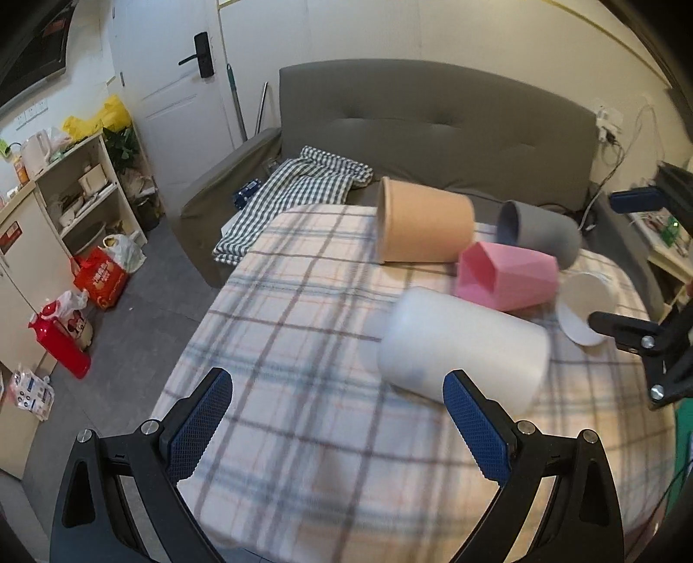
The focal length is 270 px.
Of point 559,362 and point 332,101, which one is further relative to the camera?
point 332,101

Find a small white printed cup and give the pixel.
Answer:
(584, 303)

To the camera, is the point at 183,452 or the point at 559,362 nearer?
the point at 183,452

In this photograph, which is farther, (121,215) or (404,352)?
(121,215)

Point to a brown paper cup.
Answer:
(425, 223)

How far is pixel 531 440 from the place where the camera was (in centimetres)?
5.6

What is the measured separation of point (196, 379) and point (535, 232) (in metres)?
0.356

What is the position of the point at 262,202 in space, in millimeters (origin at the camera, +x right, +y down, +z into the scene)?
(-213, -271, 710)

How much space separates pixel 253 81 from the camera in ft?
2.619

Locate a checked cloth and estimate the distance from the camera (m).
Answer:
(294, 186), 0.738 m

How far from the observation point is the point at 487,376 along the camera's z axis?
0.448 feet

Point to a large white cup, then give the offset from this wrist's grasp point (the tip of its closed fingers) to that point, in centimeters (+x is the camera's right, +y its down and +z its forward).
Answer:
[463, 346], offset (7.5, -0.5, 1.3)

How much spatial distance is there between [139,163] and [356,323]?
199.5 cm

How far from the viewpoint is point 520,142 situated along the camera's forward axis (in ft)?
1.964

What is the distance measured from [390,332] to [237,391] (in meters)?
0.127

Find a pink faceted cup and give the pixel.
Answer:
(506, 277)

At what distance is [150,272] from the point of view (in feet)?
3.825

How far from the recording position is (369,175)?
0.817m

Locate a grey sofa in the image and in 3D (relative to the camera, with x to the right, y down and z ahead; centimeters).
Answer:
[433,129], at (30.8, -53.6, 69.1)

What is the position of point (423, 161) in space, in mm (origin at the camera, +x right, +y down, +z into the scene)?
(289, -451, 775)

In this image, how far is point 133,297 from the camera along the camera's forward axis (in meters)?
1.048

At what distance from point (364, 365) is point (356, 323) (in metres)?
0.041

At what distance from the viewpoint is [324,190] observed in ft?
2.292
